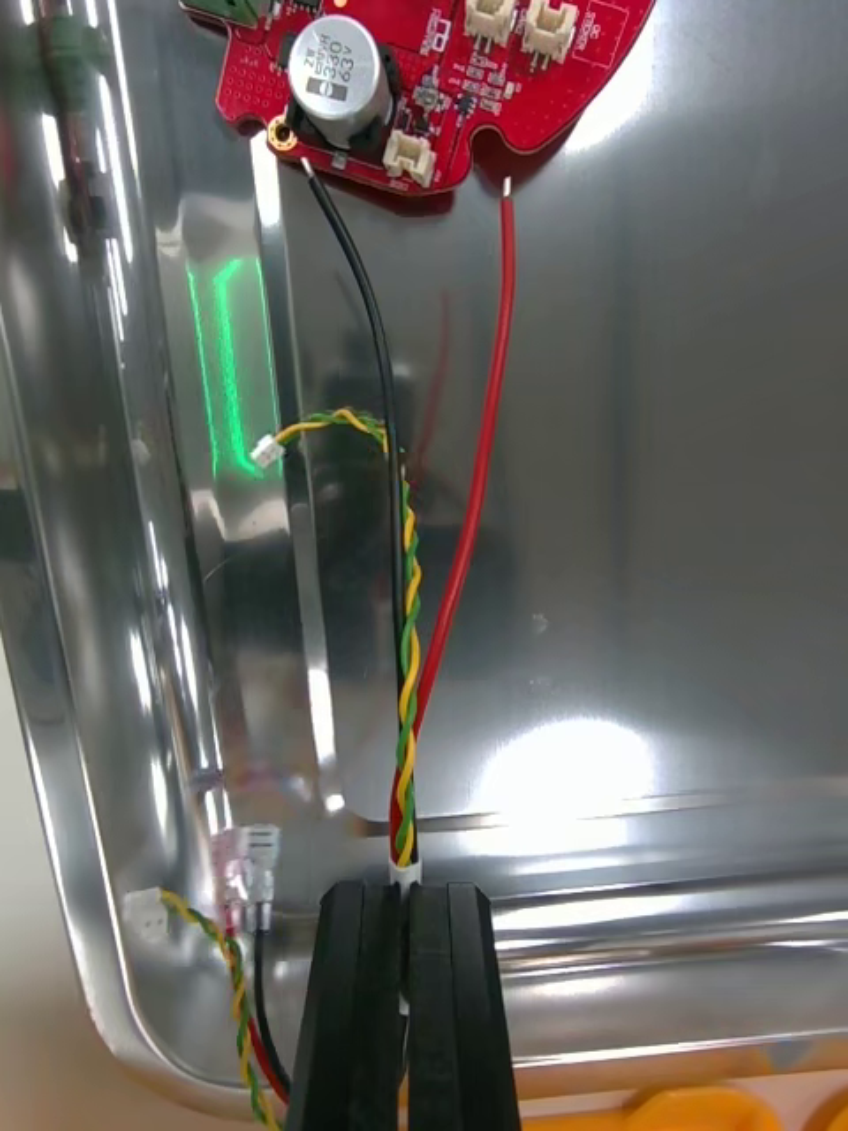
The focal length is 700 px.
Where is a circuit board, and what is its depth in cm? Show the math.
Position in the image: (446, 83)
Edge pixels: (218, 98), (592, 98)
Span in pixels = 592 - 218 = 374 px
Real span ≈ 7.1 cm
Distance from the camera = focal length * real span / span in pixels = 700 * 7.1 / 374 = 13.3 cm
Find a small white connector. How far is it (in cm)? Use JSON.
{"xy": [416, 159], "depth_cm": 12.8}
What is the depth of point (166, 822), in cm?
15.9
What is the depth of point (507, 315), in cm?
14.8
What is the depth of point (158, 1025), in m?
0.15
